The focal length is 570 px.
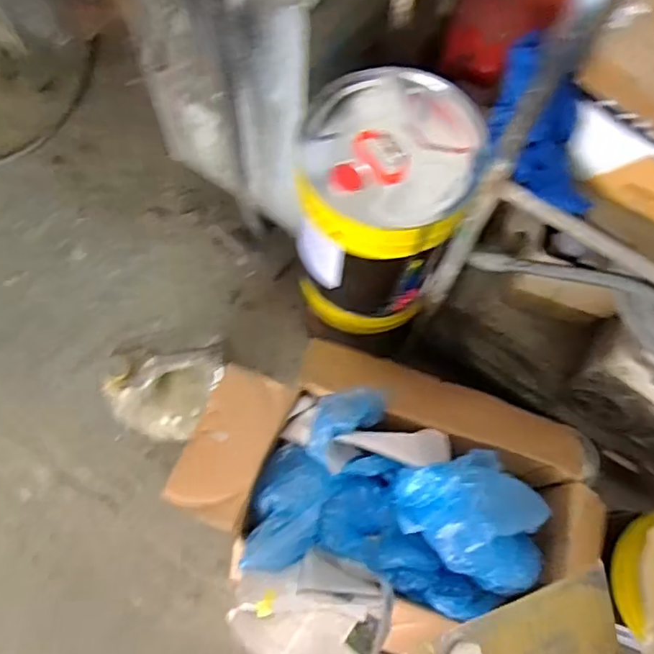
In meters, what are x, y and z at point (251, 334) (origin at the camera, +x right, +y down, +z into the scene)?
(-0.197, 0.021, 1.501)

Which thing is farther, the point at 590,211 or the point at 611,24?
the point at 590,211

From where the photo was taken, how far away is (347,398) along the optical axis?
3.179 feet

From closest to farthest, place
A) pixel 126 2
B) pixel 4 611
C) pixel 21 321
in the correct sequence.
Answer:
pixel 126 2 → pixel 4 611 → pixel 21 321

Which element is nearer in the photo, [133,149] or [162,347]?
[162,347]

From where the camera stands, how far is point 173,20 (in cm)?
91.1

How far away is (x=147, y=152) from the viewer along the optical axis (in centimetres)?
173.3

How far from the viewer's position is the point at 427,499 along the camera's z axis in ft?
2.905

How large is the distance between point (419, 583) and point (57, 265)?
3.835 ft

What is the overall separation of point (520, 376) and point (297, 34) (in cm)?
81.8

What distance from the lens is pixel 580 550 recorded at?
95.4 centimetres

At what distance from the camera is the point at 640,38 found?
1.883 feet

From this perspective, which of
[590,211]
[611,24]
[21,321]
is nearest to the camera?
[611,24]

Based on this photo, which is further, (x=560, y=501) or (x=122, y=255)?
(x=122, y=255)

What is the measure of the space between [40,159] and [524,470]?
1.484 m

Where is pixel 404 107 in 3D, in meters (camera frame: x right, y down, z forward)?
(0.121, -0.340, 0.893)

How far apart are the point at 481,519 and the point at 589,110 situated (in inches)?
21.93

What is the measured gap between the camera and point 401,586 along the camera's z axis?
935 millimetres

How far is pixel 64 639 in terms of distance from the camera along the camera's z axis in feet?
3.950

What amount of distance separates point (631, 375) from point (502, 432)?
25.4cm

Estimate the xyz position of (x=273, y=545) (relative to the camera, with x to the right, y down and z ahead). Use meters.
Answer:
(-0.087, 0.357, 0.939)

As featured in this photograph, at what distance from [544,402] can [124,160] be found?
131.6cm

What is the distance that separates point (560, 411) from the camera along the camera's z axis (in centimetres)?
125.0
